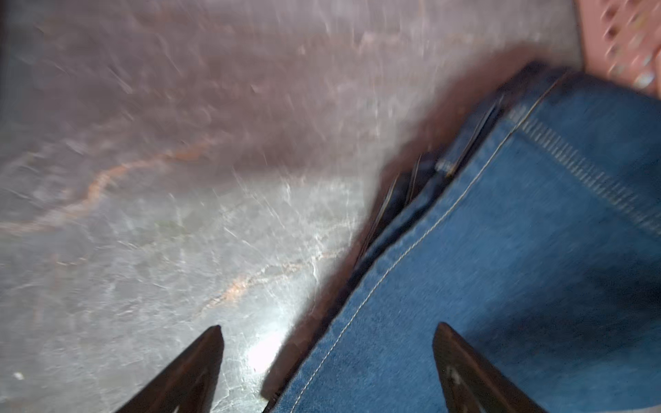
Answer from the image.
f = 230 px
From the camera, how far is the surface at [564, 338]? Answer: 16.2 cm.
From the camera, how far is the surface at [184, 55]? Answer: 16.2 cm.
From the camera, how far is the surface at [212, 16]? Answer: 16.5 cm.
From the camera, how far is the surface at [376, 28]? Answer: 18.7 cm.
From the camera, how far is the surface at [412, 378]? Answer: 18.0 cm.
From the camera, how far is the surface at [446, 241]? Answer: 16.6 cm.
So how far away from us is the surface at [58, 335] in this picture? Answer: 15.6 cm.
